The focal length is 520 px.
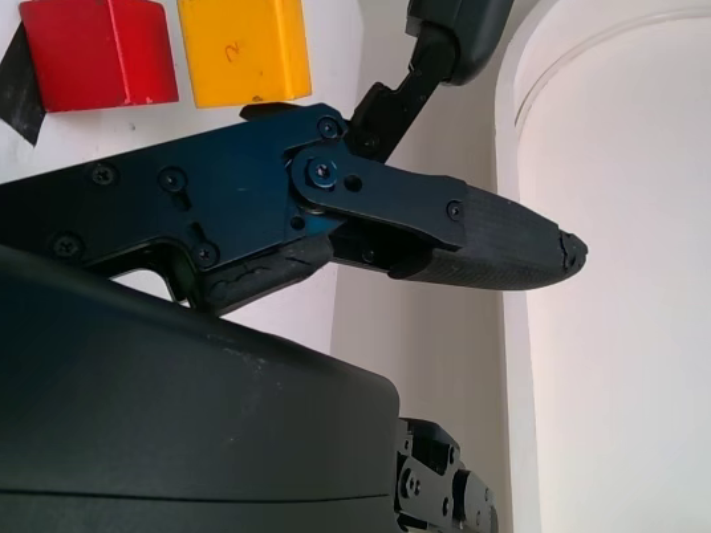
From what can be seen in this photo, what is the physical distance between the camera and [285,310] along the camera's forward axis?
563 millimetres

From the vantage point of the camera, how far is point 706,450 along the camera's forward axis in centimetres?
55.1

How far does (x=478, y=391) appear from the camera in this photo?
0.619 m

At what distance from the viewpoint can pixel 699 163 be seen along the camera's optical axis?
0.649 meters

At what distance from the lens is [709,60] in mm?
692

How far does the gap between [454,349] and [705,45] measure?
1.791ft

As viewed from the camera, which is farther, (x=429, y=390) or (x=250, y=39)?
(x=429, y=390)

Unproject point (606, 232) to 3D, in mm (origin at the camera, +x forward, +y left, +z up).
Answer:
(645, -313, 42)

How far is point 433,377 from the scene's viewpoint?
0.642 m

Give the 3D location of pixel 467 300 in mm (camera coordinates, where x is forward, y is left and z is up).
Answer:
(655, -140, -42)

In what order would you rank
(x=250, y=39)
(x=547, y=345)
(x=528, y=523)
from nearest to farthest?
(x=250, y=39)
(x=528, y=523)
(x=547, y=345)

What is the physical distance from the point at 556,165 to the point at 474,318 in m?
0.240

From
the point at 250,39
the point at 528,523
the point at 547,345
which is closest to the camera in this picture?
the point at 250,39

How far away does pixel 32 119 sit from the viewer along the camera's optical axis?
244mm

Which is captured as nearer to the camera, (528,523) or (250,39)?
(250,39)

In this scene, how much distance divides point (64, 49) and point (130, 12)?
0.035 metres

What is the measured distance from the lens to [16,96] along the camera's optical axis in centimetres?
23.5

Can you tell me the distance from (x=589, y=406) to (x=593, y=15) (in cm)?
54.0

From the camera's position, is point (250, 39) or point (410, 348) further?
point (410, 348)

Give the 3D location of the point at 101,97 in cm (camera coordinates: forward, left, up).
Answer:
(24.1, 11.9, 7.9)

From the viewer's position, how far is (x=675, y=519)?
54.0 centimetres

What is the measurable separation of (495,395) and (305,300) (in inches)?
9.78

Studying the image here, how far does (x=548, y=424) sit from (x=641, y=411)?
10.1 cm
